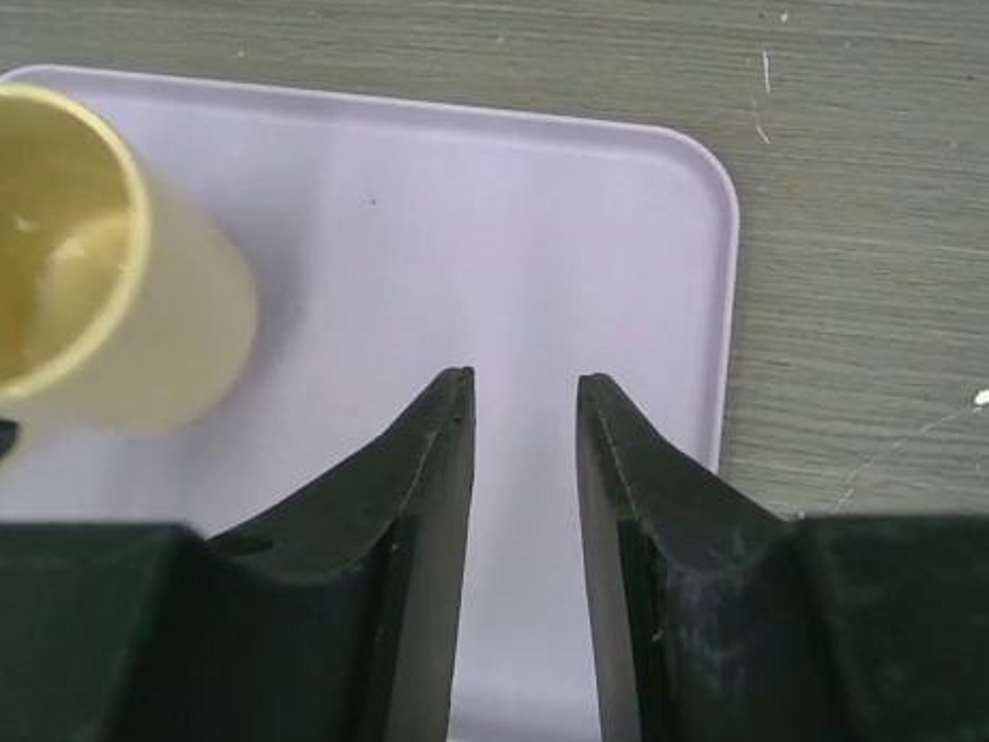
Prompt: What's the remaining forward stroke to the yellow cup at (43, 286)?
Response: 8.5cm

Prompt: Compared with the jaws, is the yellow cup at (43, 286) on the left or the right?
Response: left

